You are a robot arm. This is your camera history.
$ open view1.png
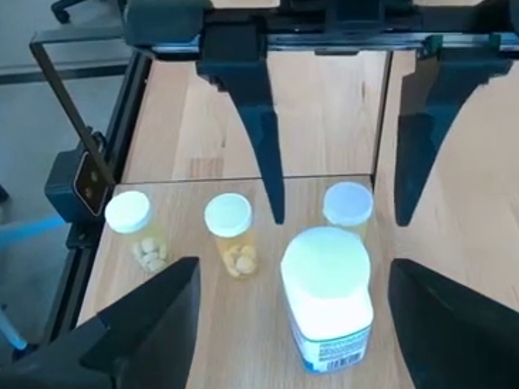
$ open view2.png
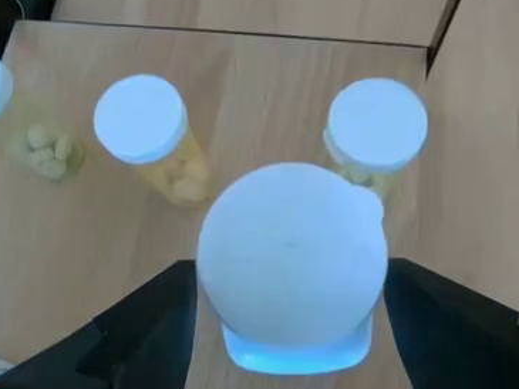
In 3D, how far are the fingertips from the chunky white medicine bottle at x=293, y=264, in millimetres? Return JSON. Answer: {"answer_mm": 20}
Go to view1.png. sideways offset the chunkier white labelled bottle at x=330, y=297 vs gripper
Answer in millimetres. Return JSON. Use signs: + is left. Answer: {"left_mm": -22}
